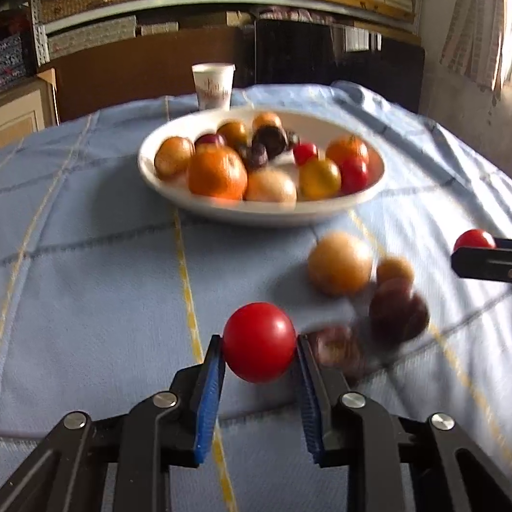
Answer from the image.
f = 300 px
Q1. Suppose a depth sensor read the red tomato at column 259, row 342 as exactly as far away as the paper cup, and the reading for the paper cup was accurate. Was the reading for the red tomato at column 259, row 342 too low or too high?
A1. too high

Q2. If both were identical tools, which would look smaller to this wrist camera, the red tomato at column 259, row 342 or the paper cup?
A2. the paper cup

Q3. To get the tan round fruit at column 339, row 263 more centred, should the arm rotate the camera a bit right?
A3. yes

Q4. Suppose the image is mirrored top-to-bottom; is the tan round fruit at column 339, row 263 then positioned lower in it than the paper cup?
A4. no

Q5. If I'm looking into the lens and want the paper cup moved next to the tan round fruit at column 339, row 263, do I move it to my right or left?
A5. left

